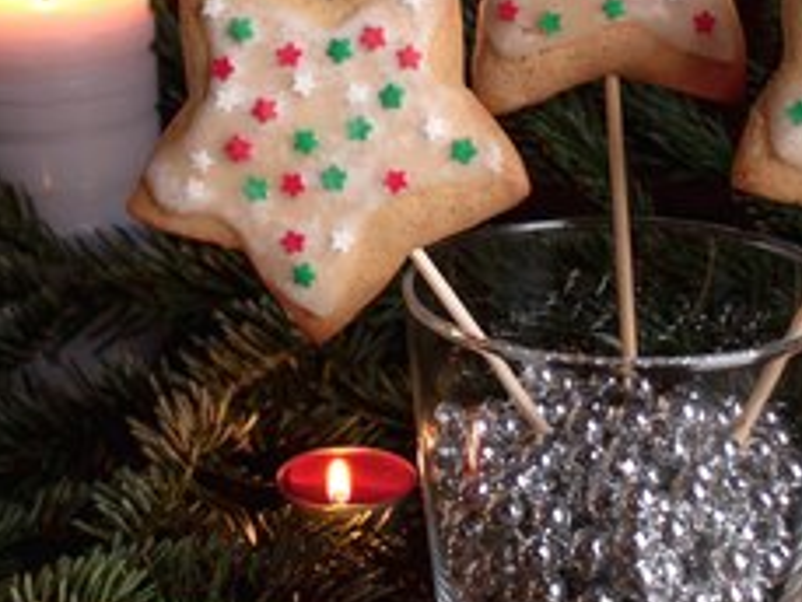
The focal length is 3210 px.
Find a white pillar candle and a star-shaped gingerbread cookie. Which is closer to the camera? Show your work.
White pillar candle: at (54, 85), depth ≈ 77.0 cm
Star-shaped gingerbread cookie: at (327, 131), depth ≈ 60.2 cm
Comparison: 60.2 < 77.0
Answer: star-shaped gingerbread cookie
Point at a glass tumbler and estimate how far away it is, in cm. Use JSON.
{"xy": [621, 533], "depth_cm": 58.3}
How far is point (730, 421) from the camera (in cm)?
59.6
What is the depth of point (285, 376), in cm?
73.5
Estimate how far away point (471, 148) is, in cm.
60.3
